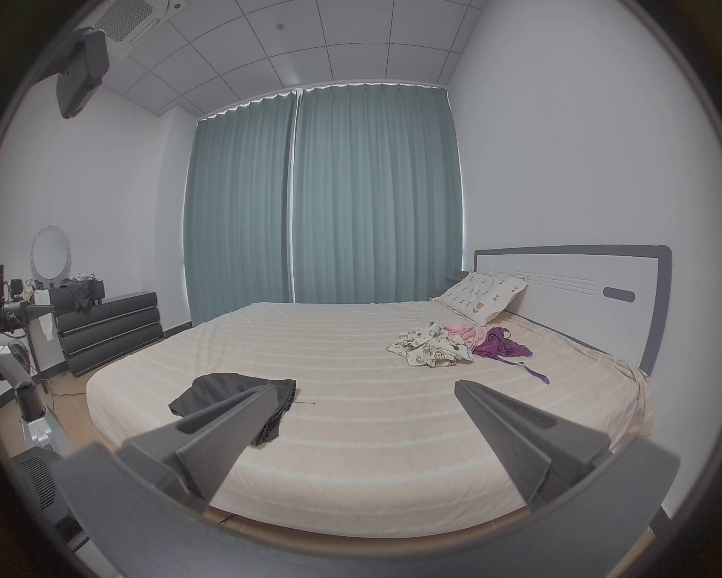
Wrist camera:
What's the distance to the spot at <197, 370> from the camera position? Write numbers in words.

Fifty-four centimetres

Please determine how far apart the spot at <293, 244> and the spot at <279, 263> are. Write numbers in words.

Twenty-six centimetres

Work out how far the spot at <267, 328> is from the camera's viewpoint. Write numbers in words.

One hundred three centimetres

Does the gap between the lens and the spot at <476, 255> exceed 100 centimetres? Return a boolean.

True

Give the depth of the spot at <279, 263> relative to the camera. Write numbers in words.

One hundred ninety-six centimetres

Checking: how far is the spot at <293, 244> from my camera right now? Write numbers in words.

One hundred ninety-two centimetres

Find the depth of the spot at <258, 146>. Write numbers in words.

One hundred seventy-seven centimetres

